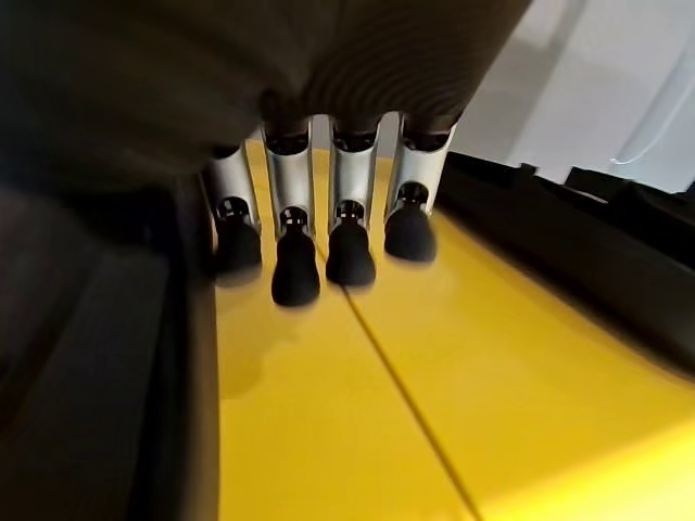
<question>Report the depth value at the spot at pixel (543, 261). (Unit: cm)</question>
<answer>21.0 centimeters.</answer>
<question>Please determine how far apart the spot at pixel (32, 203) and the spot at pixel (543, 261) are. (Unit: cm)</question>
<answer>They're about 23.6 centimeters apart.</answer>
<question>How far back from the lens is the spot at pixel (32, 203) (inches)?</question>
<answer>It's about 2.4 inches away.</answer>
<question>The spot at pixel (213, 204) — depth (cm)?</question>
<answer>Roughly 9.7 centimeters from the viewpoint.</answer>
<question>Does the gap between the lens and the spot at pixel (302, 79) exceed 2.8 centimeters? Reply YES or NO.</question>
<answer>YES</answer>
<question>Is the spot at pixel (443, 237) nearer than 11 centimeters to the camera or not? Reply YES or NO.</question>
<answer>NO</answer>
